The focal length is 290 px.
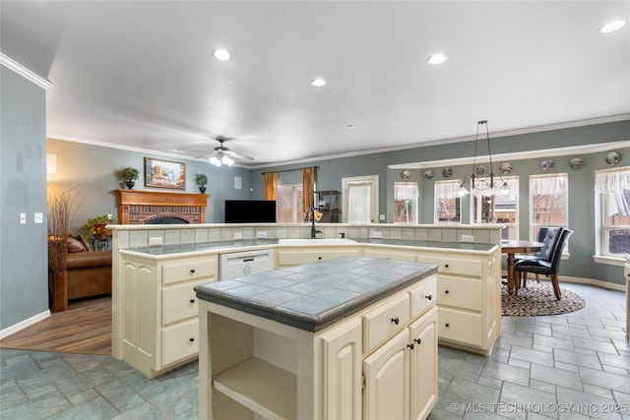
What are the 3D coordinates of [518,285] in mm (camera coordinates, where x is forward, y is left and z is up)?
(4516, -3144, -1172)

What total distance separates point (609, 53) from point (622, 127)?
84.6 inches

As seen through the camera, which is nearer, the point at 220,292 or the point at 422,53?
the point at 220,292

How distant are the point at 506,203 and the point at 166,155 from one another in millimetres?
7282

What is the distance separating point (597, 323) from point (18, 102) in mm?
6362

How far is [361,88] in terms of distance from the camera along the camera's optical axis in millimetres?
3088

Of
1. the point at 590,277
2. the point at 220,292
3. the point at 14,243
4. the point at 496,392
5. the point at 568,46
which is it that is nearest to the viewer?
the point at 220,292

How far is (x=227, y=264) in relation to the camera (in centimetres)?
241

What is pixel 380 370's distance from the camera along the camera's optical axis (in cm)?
109

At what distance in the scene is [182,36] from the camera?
219 centimetres

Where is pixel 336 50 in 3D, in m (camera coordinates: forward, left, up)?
(2.37, -0.17, 1.30)

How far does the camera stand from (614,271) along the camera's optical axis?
15.2 ft

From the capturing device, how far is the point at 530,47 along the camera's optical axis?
229 centimetres

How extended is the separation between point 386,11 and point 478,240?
2188 mm

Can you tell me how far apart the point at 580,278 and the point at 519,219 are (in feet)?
4.40

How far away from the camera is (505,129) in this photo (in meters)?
4.43

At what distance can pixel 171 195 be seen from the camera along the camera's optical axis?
21.0 ft

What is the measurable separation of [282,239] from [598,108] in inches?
163

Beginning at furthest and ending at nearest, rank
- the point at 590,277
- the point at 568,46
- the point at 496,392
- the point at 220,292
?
the point at 590,277 > the point at 568,46 > the point at 496,392 > the point at 220,292

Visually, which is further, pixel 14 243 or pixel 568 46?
pixel 14 243

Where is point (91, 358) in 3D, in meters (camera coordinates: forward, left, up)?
(2.35, 1.81, -1.20)

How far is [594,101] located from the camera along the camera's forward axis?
11.0ft

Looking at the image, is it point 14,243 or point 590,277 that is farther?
point 590,277
